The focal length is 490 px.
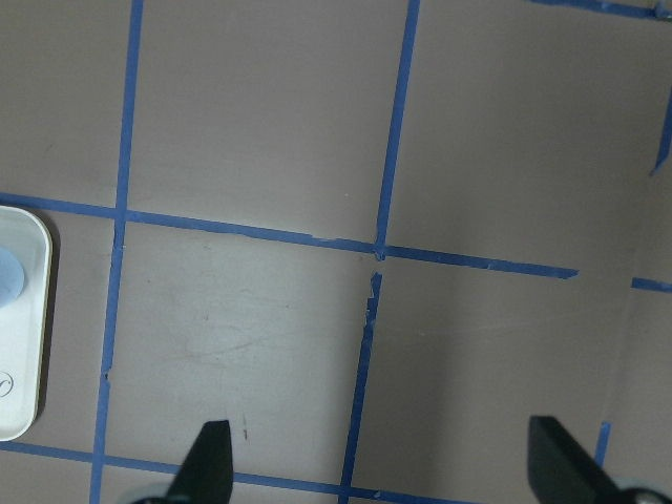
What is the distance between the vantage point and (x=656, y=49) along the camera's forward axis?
0.433m

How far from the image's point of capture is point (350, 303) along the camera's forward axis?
1.499ft

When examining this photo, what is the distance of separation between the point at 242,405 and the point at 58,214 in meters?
0.247

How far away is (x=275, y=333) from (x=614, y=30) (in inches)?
16.17

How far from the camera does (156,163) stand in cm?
44.3

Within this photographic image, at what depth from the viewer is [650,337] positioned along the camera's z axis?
46.1cm

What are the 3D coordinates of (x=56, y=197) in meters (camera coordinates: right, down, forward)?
(-0.259, -0.051, 0.446)

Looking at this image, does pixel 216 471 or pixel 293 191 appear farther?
pixel 293 191

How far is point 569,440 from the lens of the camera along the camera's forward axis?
0.127m

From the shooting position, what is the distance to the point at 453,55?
433mm

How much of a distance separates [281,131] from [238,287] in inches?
5.84

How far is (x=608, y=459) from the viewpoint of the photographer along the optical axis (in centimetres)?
47.4

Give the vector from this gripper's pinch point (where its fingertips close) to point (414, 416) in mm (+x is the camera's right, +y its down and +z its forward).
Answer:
(60, 99, 309)

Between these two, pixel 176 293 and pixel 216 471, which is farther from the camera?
pixel 176 293

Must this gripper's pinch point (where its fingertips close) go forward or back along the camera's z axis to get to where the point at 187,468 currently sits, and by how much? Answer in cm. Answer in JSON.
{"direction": "back", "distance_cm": 4.2}

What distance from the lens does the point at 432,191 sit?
44.6cm

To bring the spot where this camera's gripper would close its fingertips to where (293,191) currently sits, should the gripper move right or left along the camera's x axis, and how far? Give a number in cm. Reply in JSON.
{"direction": "left", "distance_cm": 5.4}

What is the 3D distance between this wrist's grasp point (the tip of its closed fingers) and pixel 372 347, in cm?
30.3

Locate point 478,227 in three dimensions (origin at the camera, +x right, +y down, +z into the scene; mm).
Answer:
(129, -25, 449)

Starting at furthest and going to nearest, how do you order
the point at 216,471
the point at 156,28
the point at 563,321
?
the point at 563,321
the point at 156,28
the point at 216,471

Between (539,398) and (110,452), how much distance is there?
0.417 m

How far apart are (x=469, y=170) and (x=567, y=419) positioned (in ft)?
0.847

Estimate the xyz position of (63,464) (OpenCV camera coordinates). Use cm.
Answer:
(-26.9, 20.6, 47.3)

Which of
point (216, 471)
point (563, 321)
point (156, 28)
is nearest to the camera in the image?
point (216, 471)

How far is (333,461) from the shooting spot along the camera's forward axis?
474mm

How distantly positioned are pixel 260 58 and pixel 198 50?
55 millimetres
